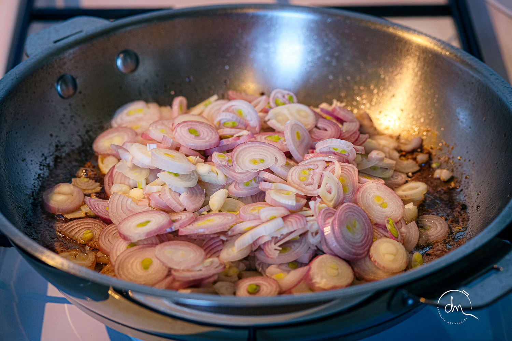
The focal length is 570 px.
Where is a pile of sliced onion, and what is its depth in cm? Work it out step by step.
Location: (245, 196)
Endpoints: (43, 196), (445, 224)
Size in pixels = √((445 - 43)² + (224 - 196)²) = 403 px
Actual size ≈ 22.3 cm
Distance from the camera = focal length · actual size / size in pixels = 570 · 22.3 / 403 = 31.5 cm
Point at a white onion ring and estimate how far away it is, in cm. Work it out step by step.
Location: (209, 224)
Endpoints: (178, 231), (236, 218)
Size in pixels = √((236 - 178)² + (231 - 218)²) = 59 px
Actual size ≈ 3.0 cm
Distance from the camera = focal length · actual size / size in pixels = 570 · 3.0 / 59 = 29.0 cm
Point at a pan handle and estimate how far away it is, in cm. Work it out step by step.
Location: (61, 33)
Endpoints: (25, 47), (108, 20)
Size in pixels = √((108 - 25)² + (47 - 20)²) = 87 px
Actual size ≈ 5.8 cm
Distance from the camera = focal length · actual size / size in pixels = 570 · 5.8 / 87 = 38.0 cm
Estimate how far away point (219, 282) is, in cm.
27.5
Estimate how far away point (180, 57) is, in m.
0.402
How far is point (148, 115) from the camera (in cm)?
38.9
